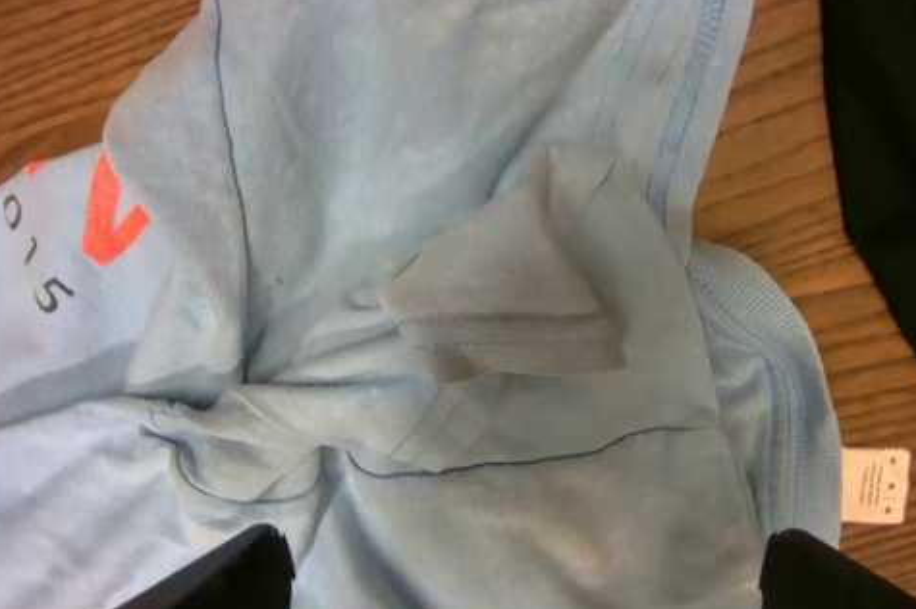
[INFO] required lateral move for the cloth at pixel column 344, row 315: left
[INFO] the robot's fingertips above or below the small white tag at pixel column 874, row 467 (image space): below
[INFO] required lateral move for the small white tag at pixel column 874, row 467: right
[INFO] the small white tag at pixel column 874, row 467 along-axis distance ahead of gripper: 9.8 cm
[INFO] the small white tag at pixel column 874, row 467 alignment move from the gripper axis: right 11.6 cm, down 5.5 cm
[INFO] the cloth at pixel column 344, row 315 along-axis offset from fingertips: 10.5 cm
